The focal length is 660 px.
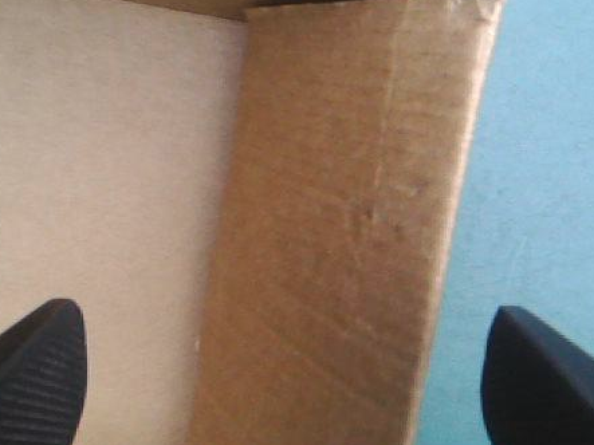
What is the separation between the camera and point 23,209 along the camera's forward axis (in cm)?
25.0

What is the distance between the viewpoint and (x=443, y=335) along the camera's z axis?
0.819 feet

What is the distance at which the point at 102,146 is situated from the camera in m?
0.24

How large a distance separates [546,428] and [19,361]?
0.251ft

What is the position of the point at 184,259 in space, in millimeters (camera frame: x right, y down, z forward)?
(-42, 14, 250)

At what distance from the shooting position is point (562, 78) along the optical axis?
234 mm

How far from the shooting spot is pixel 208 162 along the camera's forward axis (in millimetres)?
244

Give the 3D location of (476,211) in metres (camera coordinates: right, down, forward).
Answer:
(0.065, -0.004, 0.242)

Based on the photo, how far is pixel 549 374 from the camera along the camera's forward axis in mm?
100

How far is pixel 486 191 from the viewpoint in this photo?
0.791 ft

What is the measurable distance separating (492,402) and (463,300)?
0.13 metres

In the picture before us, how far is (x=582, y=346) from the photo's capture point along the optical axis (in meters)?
0.25

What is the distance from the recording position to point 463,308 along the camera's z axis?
9.76 inches

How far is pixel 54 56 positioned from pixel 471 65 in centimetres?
16.8

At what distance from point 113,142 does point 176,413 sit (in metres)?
0.11

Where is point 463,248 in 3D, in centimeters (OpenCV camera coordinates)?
(6.0, 0.9, 24.4)

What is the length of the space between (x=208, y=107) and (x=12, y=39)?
77 millimetres

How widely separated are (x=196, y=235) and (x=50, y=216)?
5.6cm
